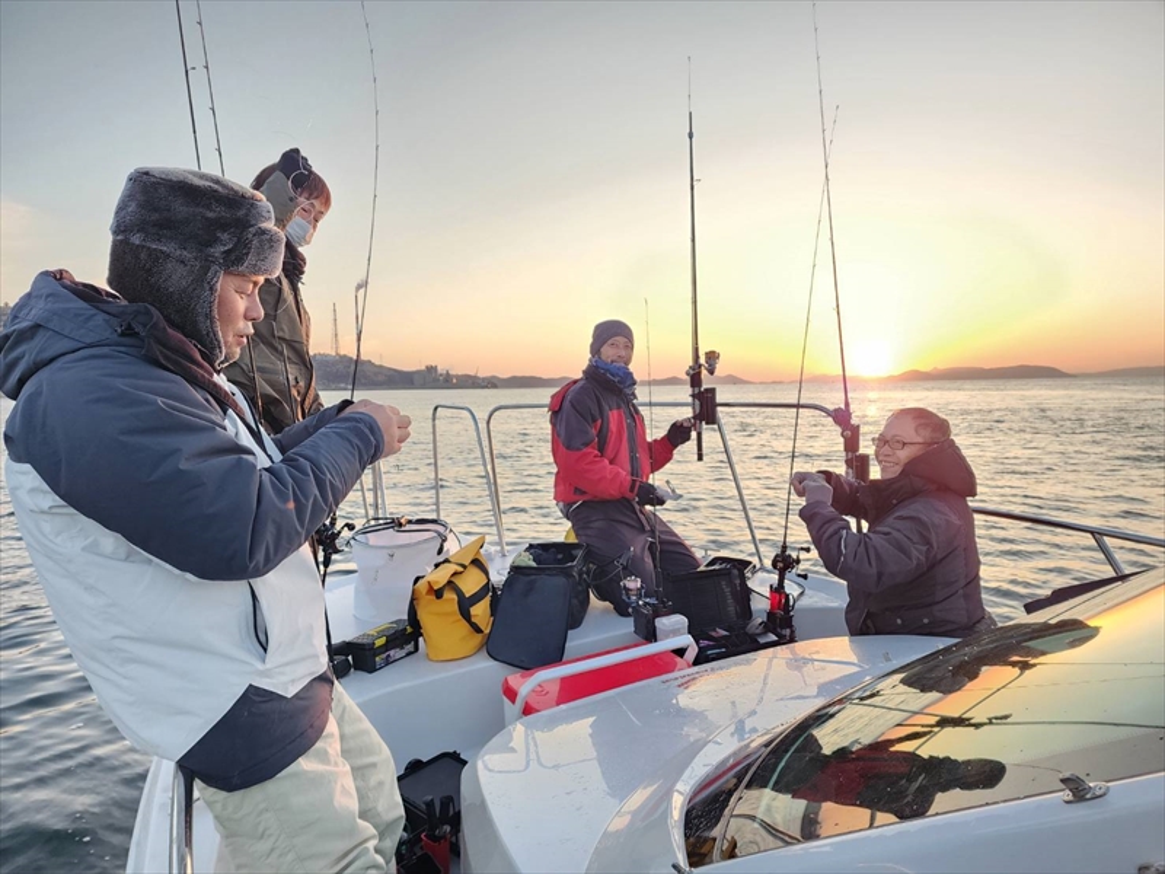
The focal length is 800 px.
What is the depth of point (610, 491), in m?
2.88
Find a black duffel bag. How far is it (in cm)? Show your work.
Location: (540, 605)
Opposite edges: (510, 663), (573, 544)
Span in the image = √((573 − 510)² + (663 − 544)²) = 135 px
Real span ≈ 40.1 cm
Distance = focal length × real span / span in the image = 800 × 40.1 / 135 = 237.6 cm
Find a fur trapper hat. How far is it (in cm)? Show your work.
Location: (190, 246)
Opposite edges: (160, 168), (222, 363)
Span in the image = √((222 − 160)² + (363 − 168)²) = 205 px
Real span ≈ 29.5 cm
Distance = focal length × real span / span in the image = 800 × 29.5 / 205 = 115.1 cm
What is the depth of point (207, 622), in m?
1.13
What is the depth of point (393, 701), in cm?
217.4
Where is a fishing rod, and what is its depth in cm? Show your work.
Location: (787, 557)
Opposite edges: (778, 635), (835, 107)
Span in the image = √((835 − 778)² + (635 − 107)²) = 531 px
Real span ≈ 163.4 cm
Distance = focal length × real span / span in the image = 800 × 163.4 / 531 = 246.2 cm
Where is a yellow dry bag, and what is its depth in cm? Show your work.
Location: (455, 605)
Opposite edges: (440, 660), (475, 538)
Span in the image = √((475 − 440)² + (660 − 538)²) = 127 px
Real span ≈ 37.2 cm
Distance = focal length × real span / span in the image = 800 × 37.2 / 127 = 234.3 cm
